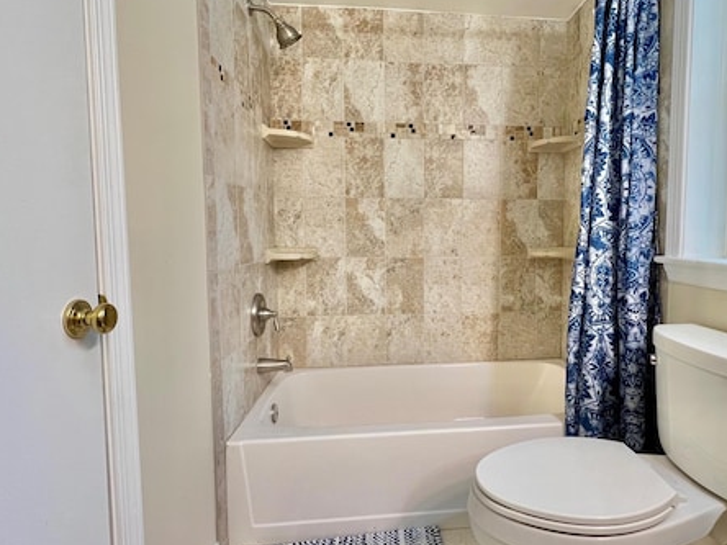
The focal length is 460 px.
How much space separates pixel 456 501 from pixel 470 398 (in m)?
0.70

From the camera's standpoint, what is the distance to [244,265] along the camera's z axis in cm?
181

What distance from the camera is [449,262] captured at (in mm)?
2285

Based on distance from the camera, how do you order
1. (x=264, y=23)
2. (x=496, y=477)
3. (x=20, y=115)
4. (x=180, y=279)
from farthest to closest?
1. (x=264, y=23)
2. (x=180, y=279)
3. (x=496, y=477)
4. (x=20, y=115)

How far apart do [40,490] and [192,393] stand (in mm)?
596

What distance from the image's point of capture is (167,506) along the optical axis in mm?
1185

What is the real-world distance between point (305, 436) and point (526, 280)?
1.34 metres

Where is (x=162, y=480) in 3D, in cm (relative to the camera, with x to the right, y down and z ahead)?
(-45, 48, 116)

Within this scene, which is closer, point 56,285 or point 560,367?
point 56,285

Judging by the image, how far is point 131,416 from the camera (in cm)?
100

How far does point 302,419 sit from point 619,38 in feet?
6.55

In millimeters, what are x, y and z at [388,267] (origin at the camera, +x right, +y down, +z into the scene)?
(141, -25, 2295)

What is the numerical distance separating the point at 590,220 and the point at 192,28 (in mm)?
1338

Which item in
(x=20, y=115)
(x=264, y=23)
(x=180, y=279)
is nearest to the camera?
(x=20, y=115)

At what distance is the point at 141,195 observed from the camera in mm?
1071

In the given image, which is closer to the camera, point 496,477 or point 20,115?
point 20,115

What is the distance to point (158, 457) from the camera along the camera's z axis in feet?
3.74

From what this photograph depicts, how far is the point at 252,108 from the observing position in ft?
6.30

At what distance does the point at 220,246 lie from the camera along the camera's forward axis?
60.7 inches

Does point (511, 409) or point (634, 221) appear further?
point (511, 409)

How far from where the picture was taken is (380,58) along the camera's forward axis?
7.18ft

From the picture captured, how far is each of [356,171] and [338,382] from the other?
102 cm

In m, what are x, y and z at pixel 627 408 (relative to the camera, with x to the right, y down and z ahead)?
(0.87, 0.45, 1.41)
